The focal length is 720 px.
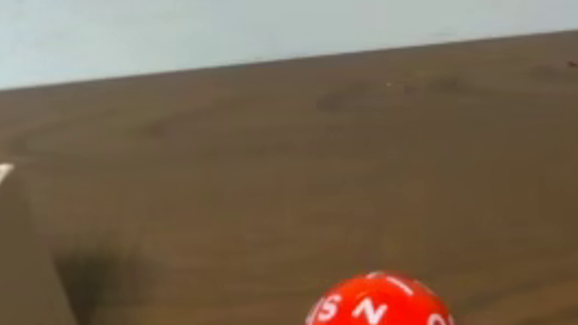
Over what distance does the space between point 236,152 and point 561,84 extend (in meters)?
0.24

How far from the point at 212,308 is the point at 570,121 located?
0.899ft

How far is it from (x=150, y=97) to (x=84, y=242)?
19.3cm

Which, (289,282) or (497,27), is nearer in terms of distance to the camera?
(289,282)

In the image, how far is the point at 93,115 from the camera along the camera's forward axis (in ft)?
1.88

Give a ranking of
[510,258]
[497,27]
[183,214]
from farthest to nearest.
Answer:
[497,27]
[183,214]
[510,258]

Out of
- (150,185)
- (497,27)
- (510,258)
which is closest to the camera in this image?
(510,258)

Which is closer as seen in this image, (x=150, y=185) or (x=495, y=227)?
(x=495, y=227)

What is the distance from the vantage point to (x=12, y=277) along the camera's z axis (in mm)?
293

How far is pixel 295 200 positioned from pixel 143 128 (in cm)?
16.2

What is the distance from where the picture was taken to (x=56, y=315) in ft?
1.09

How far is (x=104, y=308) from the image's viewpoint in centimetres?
37.2

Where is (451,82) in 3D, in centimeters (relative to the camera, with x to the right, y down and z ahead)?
(12.6, -6.1, 54.8)

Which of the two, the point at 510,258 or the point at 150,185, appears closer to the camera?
the point at 510,258

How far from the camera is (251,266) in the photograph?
38.5 centimetres

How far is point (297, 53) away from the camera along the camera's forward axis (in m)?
0.62

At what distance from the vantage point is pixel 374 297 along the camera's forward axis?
261 mm

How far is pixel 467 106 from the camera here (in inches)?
20.09

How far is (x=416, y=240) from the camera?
0.39 meters

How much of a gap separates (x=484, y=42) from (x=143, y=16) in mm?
288

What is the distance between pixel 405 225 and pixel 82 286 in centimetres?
18.1

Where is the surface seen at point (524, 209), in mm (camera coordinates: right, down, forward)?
(133, 27, 400)

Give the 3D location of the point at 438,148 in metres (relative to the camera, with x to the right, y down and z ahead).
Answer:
(0.099, -0.009, 0.467)
